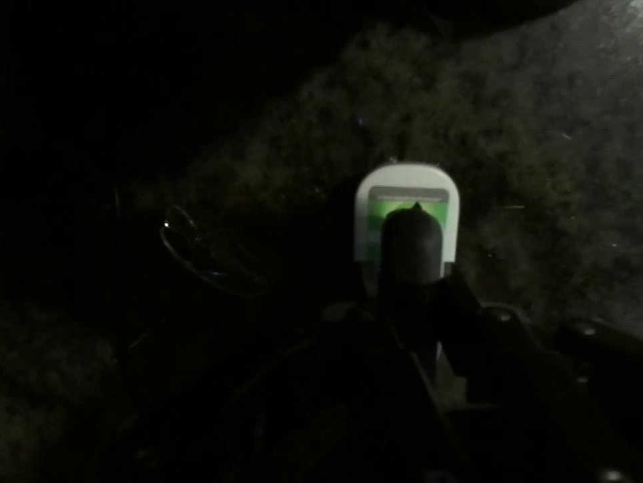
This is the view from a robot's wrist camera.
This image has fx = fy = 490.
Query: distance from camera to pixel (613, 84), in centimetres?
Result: 19.0 cm
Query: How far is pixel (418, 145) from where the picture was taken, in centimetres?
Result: 20.6 cm
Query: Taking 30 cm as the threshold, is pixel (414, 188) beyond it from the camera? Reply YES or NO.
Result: NO
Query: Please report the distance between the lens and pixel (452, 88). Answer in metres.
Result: 0.199 m
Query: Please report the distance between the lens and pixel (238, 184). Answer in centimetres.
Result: 22.1 cm
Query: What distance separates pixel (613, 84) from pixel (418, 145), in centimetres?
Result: 7.5 cm
